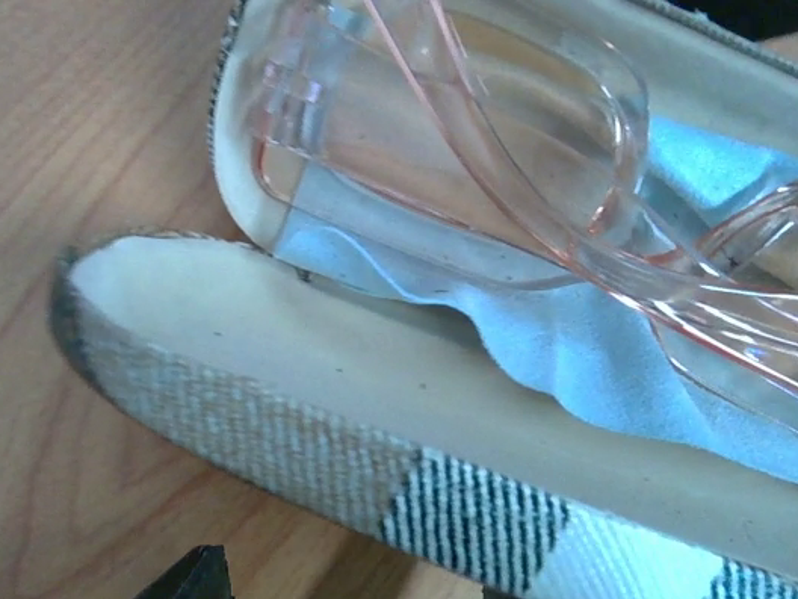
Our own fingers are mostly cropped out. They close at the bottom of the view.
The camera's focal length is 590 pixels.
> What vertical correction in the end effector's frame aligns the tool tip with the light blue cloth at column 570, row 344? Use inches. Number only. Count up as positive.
1.2
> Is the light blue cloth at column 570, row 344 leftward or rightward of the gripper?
right
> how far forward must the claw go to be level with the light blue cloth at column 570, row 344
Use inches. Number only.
1.1
